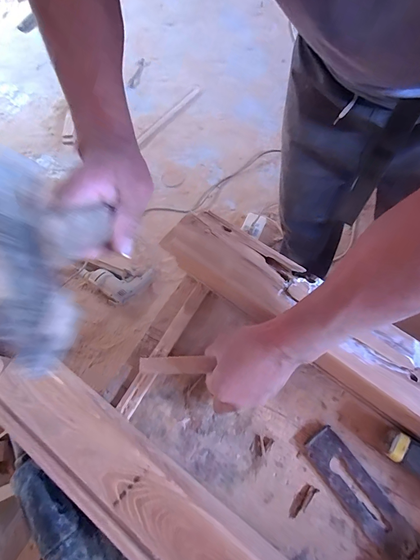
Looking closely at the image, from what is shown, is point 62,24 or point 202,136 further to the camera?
point 202,136

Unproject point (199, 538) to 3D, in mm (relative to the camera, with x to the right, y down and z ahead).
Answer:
(-10, 242, 306)

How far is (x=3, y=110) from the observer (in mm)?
1741

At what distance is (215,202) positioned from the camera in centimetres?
138.5

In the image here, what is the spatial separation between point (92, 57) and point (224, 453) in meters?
0.456

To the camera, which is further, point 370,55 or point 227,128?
point 227,128

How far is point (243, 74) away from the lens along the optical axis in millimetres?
1702

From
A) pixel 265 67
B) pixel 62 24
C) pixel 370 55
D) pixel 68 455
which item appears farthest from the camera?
pixel 265 67

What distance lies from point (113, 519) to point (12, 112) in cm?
202.8

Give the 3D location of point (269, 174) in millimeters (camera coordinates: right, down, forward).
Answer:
(265, -466, 1442)

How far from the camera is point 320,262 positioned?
96.5cm

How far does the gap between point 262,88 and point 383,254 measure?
1.699m

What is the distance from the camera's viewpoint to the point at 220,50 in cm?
172.8

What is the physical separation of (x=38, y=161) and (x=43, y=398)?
1.570m

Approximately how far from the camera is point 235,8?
5.765ft

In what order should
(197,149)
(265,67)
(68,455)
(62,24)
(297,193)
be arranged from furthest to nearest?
(265,67)
(197,149)
(297,193)
(68,455)
(62,24)

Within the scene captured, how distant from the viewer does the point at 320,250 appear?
94.9cm

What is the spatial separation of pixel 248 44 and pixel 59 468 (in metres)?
2.052

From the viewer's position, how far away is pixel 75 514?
1.151 feet

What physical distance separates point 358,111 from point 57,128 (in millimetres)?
1604

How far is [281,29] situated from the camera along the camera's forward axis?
1.721 meters

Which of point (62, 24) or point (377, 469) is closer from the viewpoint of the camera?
point (62, 24)

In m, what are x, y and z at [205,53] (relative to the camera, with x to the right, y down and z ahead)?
(-0.025, -1.188, 1.714)
